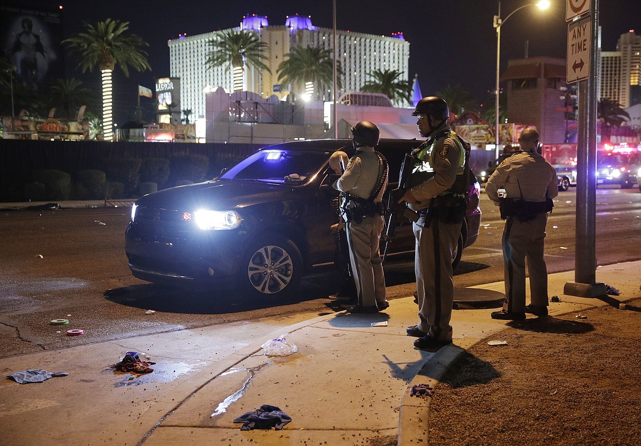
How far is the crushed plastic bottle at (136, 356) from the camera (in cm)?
571.9
